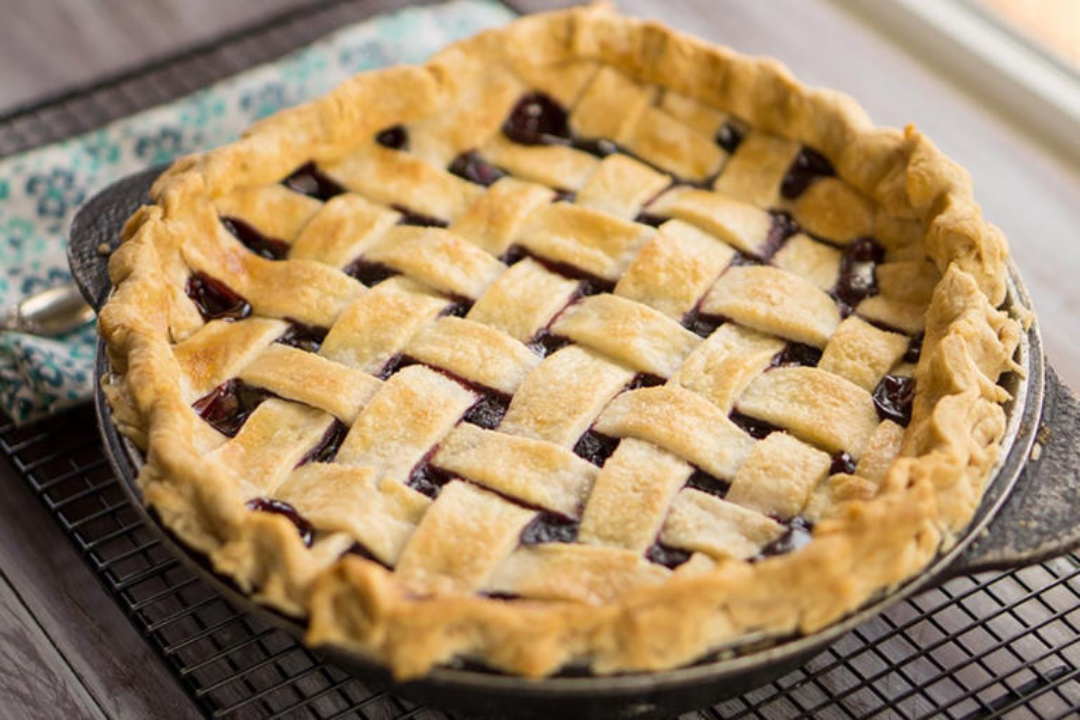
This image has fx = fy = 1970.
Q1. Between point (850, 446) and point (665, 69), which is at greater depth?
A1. point (665, 69)

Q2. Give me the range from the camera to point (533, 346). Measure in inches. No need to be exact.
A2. approx. 23 inches

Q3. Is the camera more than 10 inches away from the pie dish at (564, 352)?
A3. yes

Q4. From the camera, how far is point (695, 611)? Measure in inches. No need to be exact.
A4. approx. 19 inches

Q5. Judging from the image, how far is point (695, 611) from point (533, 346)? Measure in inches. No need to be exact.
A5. approx. 5 inches

